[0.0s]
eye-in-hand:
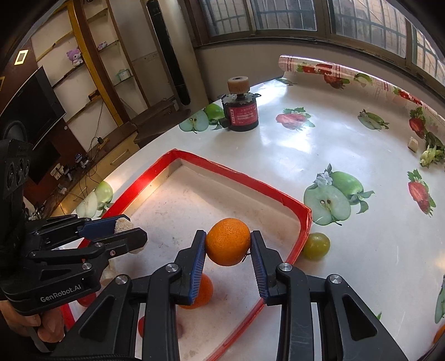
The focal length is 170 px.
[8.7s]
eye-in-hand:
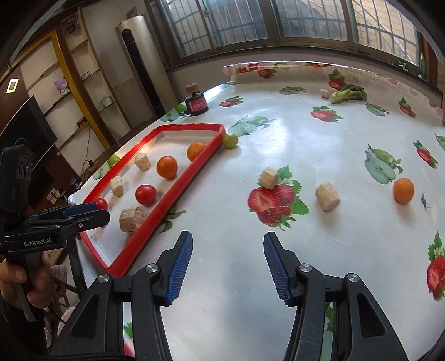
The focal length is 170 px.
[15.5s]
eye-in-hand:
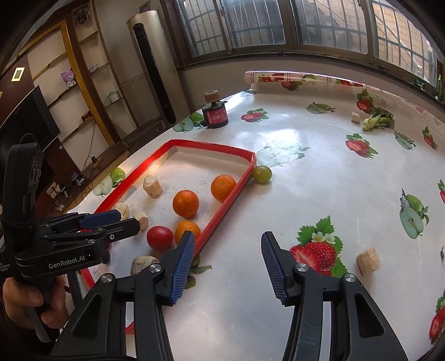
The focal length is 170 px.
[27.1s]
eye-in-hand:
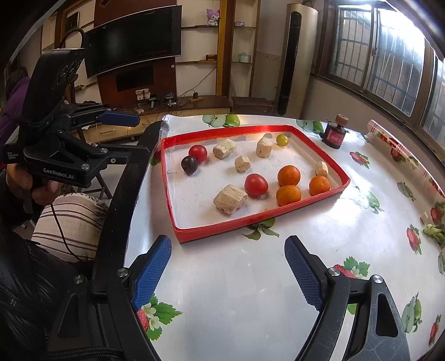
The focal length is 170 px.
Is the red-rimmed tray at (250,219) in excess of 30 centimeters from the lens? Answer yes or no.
no

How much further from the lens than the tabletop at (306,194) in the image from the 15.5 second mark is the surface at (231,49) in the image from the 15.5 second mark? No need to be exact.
~102 centimeters

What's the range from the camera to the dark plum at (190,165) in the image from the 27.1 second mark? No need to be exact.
~25 centimeters

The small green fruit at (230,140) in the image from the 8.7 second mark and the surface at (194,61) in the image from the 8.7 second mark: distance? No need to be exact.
~178 centimeters

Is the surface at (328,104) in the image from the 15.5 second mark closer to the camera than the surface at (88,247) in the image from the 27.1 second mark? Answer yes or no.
no

